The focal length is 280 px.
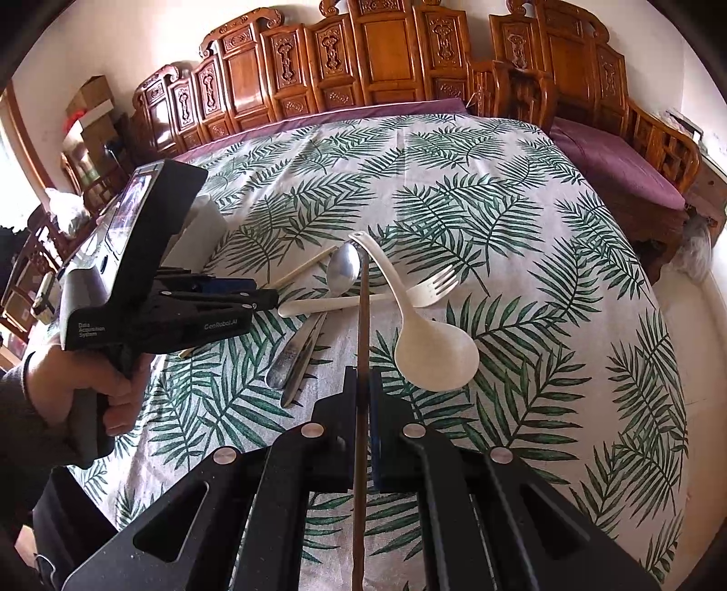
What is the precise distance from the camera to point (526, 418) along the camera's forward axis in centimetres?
15.3

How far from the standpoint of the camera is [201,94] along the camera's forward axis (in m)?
1.004

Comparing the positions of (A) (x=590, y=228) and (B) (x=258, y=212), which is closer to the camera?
(A) (x=590, y=228)

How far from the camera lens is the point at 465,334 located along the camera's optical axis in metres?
0.182

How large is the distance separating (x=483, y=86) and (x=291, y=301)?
86.8 centimetres

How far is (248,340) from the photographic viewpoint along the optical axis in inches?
9.04

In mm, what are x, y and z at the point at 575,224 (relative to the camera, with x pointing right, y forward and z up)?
(250, 248, 96)

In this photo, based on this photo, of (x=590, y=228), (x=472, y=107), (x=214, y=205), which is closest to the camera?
(x=590, y=228)

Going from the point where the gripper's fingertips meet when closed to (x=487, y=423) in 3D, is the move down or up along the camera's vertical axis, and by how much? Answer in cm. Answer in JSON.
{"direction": "down", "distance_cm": 3.9}

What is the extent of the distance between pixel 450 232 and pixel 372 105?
1072 millimetres

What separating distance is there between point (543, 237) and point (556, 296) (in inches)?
3.17

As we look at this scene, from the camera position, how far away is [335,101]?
3.270ft

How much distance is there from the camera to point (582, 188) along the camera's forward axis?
287 millimetres

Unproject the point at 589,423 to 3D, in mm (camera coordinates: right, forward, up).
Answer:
(162, 137, -83)

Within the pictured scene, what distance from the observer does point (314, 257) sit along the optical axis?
27.0 centimetres

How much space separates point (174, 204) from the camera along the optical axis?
0.370ft

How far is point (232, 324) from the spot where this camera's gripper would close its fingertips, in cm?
8.7

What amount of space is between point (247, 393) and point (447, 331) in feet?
0.518

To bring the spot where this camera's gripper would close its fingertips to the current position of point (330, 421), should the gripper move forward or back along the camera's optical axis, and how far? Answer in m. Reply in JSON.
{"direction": "back", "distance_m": 0.043}

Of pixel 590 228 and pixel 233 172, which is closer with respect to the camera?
pixel 590 228

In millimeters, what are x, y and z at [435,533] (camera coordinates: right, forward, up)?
(16, 45, -49)

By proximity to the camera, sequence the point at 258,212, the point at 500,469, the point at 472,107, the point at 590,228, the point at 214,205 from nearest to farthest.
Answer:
1. the point at 500,469
2. the point at 590,228
3. the point at 214,205
4. the point at 258,212
5. the point at 472,107

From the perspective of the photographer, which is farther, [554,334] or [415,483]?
[554,334]

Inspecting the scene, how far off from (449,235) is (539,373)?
157mm

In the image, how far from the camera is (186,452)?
17.4 centimetres

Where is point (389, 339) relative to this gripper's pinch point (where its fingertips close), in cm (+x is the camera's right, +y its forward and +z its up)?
(2.0, 7.9, 1.2)

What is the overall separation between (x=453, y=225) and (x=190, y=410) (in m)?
0.307
